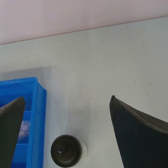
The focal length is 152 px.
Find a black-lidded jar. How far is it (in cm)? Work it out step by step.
Position in the image: (67, 151)
Endpoints: (50, 154), (82, 148)
Size in the image = √((82 - 50)² + (154 - 148)²) = 33 px
True size ≈ 6.5 cm
Distance = focal length × true size / size in the image = 152 × 6.5 / 33 = 29.9 cm
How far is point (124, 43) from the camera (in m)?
0.495
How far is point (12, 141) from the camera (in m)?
0.116
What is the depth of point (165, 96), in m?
0.400
